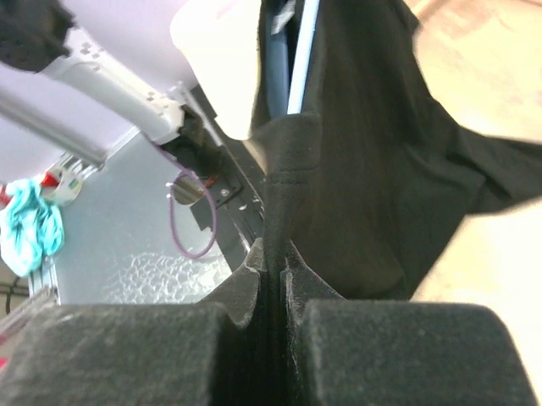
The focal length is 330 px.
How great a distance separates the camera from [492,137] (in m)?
0.479

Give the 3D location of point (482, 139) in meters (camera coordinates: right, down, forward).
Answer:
(0.300, -0.098, 0.479)

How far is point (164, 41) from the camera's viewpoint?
2.454 ft

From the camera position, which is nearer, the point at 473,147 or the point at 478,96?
the point at 473,147

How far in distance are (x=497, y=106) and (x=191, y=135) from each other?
0.490m

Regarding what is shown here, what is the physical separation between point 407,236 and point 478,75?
0.997 feet

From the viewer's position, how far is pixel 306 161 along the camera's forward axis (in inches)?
4.65

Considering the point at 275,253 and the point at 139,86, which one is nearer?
the point at 275,253

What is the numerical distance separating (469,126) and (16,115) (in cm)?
86.6

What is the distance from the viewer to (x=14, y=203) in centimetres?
83.3

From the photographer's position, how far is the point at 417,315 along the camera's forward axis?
0.033 m

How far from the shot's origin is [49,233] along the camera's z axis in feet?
2.698

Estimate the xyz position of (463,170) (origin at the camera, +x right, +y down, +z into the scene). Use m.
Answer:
(0.265, -0.052, 0.467)

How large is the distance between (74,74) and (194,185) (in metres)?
0.309

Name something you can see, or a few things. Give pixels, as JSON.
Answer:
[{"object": "t-shirt", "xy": [364, 169]}]

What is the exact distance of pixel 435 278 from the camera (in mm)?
453

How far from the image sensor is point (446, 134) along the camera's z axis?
1.542ft

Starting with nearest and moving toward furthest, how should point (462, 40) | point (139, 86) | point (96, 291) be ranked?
1. point (139, 86)
2. point (462, 40)
3. point (96, 291)
